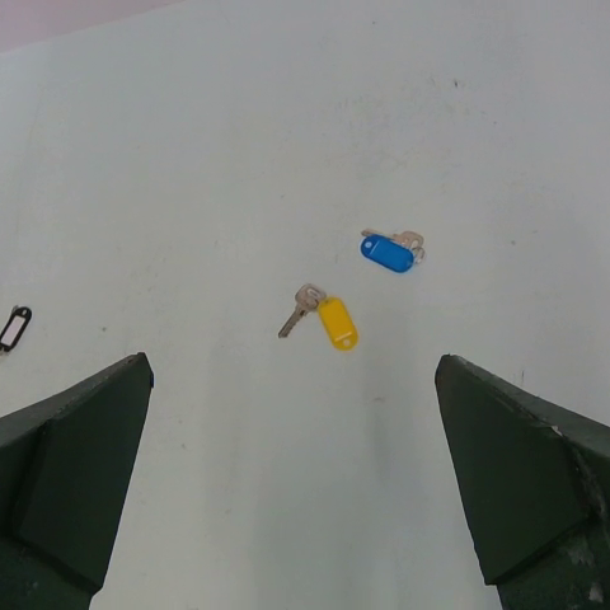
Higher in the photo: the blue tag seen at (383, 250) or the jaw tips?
the blue tag seen at (383, 250)
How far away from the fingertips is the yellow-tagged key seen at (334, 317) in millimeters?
263 mm
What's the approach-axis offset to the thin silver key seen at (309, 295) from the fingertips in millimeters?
197 mm
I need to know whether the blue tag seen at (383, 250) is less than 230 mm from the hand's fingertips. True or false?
false
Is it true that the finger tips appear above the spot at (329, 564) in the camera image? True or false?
true
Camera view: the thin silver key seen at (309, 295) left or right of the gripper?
right
